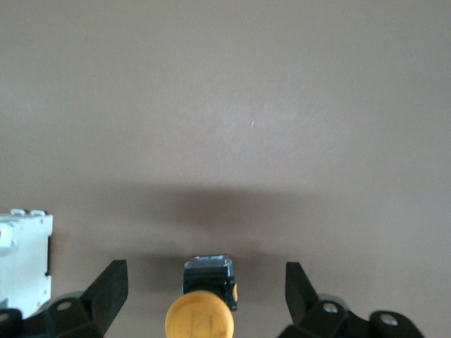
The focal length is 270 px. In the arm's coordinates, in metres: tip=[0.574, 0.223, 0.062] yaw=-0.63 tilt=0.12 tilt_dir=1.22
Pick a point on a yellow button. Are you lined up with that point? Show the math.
Yellow button: at (203, 310)
Where the gripper would land: (216, 241)
Error right in the image ≈ -0.002 m
Error up in the image ≈ -0.018 m
Image right, in the arm's axes = (cos(yaw), sin(yaw)) = (cos(-0.63), sin(-0.63)) = (0.808, -0.589)
Image up, in the arm's axes = (-sin(yaw), cos(yaw)) = (0.589, 0.808)
Move = error right × image right + error up × image up = -0.002 × (0.808, -0.589) + (-0.018) × (0.589, 0.808) = (-0.012, -0.013) m
Goal = tip + move = (0.574, 0.223) + (-0.012, -0.013) = (0.562, 0.210) m
Distance to move = √((-0.012)² + (-0.013)²) = 0.018 m
Lined up (within 0.02 m)? 0.018 < 0.02, so yes
